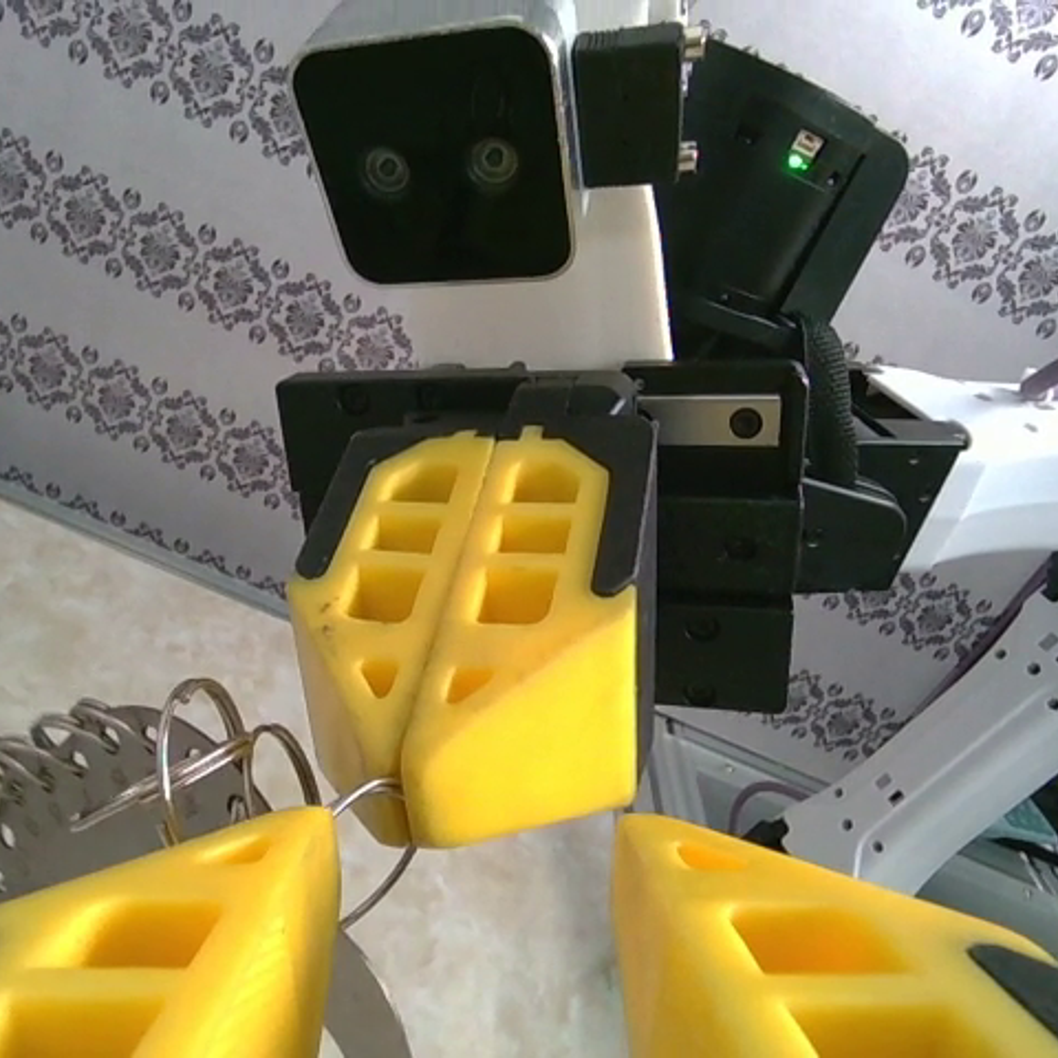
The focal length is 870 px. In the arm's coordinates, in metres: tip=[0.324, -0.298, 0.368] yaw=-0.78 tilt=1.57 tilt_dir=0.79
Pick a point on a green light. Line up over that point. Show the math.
Green light: at (794, 157)
Going straight down, the gripper lands: below the image
Offset right in the image ≈ 0.043 m
Offset up in the image ≈ 0.155 m
Image right, in the arm's axes = (cos(yaw), sin(yaw)) = (cos(-0.78), sin(-0.78)) = (0.711, -0.703)
Image up, in the arm's axes = (-sin(yaw), cos(yaw)) = (0.703, 0.711)
Move = offset right × image right + offset up × image up = 0.043 × (0.711, -0.703) + 0.155 × (0.703, 0.711) = (0.140, 0.080) m
New position = tip + move = (0.324, -0.298) + (0.140, 0.080) = (0.464, -0.218) m
Distance to move = √(0.140² + 0.080²) = 0.161 m
Lined up before the move (within 0.02 m)? 0.161 ≥ 0.02, so no
